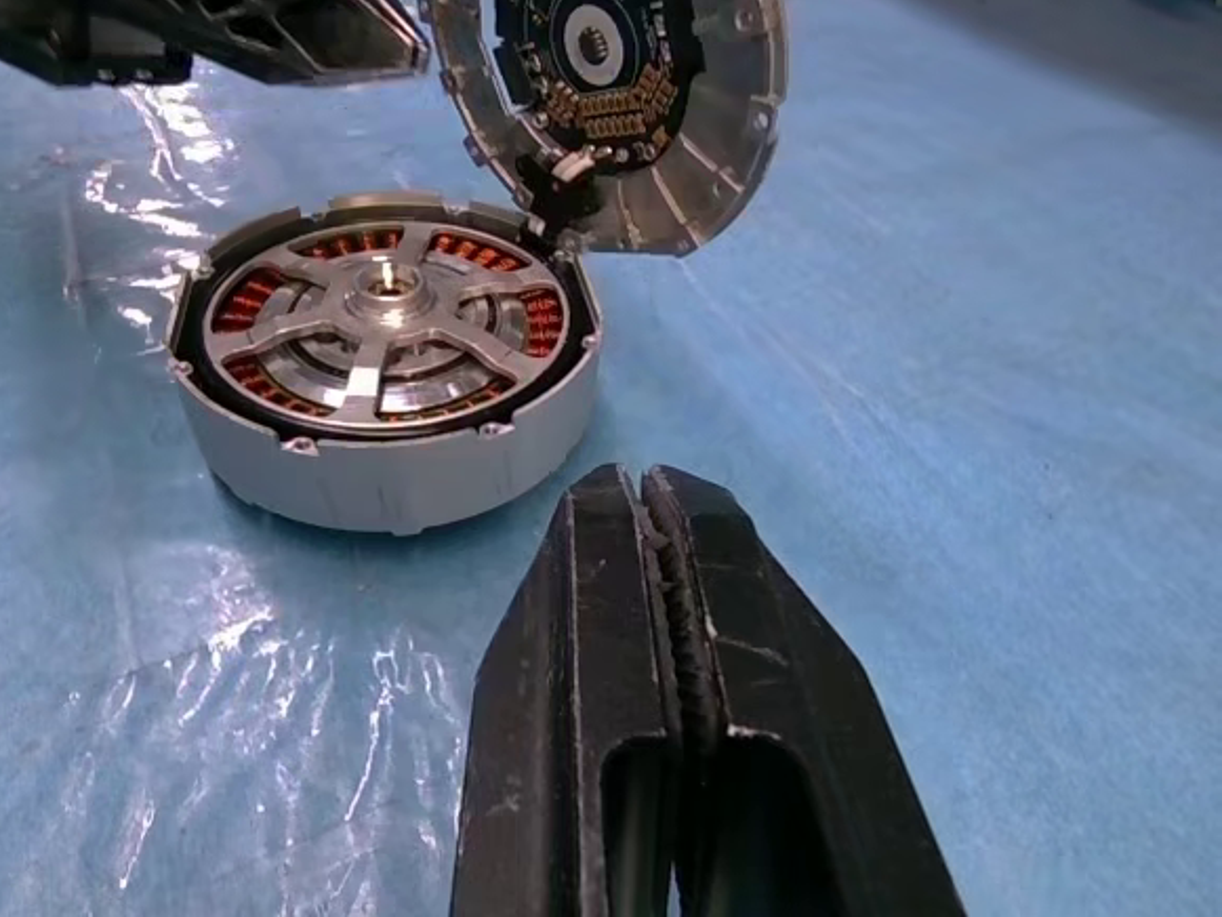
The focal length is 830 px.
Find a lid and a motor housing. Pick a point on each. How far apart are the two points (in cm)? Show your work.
Lid: at (600, 66), depth ≈ 16.9 cm
Motor housing: at (381, 461), depth ≈ 14.9 cm
Difference across the image ≈ 8.9 cm
Depth difference = 16.9 - 14.9 = 2.0 cm
Total distance = √(difference across the image² + depth difference²) = √(8.9² + 2.0²) = 9.1 cm
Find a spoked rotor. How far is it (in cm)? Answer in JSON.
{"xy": [381, 318], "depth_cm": 17.4}
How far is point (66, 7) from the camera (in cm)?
16.6
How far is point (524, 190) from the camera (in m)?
0.196
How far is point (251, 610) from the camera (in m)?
0.164
